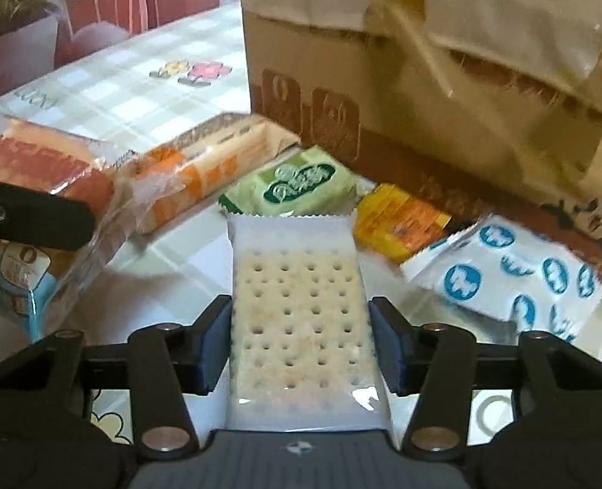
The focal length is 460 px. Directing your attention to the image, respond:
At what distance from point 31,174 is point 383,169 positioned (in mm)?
183

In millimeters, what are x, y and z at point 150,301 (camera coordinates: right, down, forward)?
(-73, 29, 214)

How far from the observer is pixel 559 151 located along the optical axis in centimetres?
17.2

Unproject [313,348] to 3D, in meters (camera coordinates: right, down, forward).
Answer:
(0.003, 0.027, 0.119)

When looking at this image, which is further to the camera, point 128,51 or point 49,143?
point 128,51

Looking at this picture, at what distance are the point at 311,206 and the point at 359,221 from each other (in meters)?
0.026

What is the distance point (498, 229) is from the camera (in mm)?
193

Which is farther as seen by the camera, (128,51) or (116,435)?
(128,51)

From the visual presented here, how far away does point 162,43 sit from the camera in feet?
1.547

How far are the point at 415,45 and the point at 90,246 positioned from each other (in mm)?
165

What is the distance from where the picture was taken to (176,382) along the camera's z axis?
75mm

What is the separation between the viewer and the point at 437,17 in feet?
0.575

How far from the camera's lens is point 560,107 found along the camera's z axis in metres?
0.160

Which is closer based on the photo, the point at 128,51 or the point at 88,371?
the point at 88,371

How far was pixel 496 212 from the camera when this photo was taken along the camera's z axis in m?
0.216

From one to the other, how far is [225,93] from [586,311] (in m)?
0.315

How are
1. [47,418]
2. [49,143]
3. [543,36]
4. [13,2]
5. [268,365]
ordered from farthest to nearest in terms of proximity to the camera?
1. [13,2]
2. [49,143]
3. [543,36]
4. [268,365]
5. [47,418]

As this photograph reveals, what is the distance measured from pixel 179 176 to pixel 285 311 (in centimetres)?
14.0

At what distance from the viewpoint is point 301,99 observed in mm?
270

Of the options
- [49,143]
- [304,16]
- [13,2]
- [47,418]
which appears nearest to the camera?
[47,418]

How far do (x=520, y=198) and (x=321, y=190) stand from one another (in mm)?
102

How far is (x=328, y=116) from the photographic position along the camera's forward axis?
0.262m

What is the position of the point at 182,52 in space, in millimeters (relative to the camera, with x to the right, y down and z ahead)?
(-126, -201, 445)
